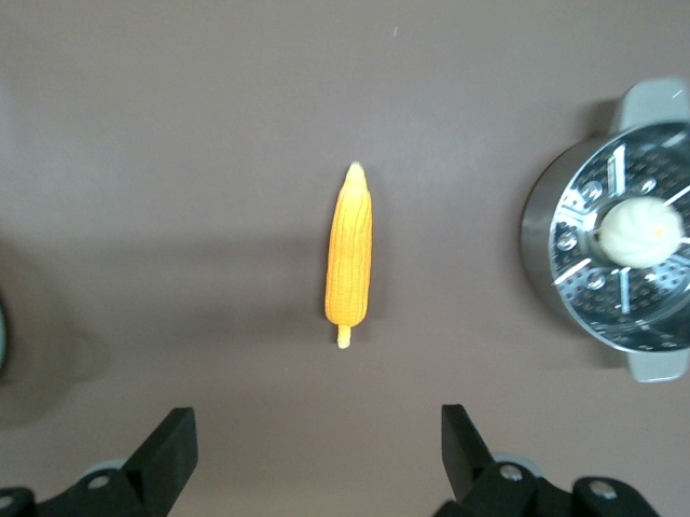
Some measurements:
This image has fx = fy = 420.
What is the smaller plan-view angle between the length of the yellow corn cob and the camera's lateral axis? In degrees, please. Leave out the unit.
86

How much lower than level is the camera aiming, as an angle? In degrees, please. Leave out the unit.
81

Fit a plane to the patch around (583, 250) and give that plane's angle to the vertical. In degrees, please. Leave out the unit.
89

